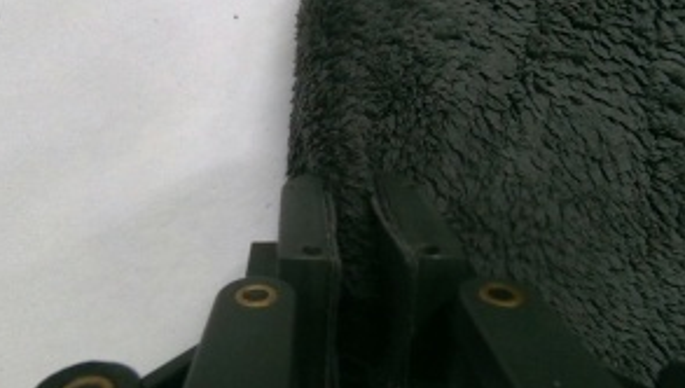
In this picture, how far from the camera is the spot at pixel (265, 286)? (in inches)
2.8 inches
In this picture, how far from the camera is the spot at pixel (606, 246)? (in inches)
4.7 inches
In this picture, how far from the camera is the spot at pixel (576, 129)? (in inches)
5.0 inches
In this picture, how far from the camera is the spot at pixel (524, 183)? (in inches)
4.7 inches
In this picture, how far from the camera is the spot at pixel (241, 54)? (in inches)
5.2 inches
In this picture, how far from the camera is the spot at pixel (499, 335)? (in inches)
2.6 inches
